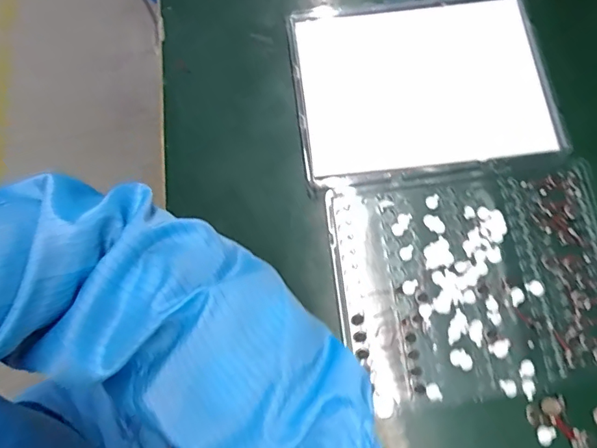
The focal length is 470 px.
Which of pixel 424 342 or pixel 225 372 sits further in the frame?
pixel 424 342

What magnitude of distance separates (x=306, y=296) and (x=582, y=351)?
0.204 meters

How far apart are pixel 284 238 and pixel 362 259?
0.062 meters

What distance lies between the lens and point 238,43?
41.4 cm

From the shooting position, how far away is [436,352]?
329mm

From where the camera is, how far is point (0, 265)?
0.252 metres

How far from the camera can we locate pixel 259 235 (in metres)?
0.366

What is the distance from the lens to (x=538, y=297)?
1.093ft

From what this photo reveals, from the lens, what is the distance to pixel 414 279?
344 mm

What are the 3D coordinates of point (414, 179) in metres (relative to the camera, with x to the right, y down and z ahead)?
(0.092, -0.036, 0.366)

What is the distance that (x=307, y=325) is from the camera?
0.303 metres

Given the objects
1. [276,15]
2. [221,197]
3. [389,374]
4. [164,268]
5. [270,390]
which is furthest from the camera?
[276,15]

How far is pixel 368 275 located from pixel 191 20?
271mm

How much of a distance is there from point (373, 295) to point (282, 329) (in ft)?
0.290

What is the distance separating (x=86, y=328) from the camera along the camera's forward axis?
285mm

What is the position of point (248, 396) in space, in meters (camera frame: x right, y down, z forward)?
(-0.027, 0.096, 0.263)

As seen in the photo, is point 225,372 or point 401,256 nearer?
point 225,372

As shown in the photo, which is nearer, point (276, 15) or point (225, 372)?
point (225, 372)

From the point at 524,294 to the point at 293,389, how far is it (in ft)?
0.621

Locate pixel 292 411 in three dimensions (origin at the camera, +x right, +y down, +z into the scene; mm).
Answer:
(-3, 104, 262)

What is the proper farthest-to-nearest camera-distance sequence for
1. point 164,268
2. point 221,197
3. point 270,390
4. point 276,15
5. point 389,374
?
point 276,15 → point 221,197 → point 389,374 → point 164,268 → point 270,390

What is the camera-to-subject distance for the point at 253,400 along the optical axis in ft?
0.860

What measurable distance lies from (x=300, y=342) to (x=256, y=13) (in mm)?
295
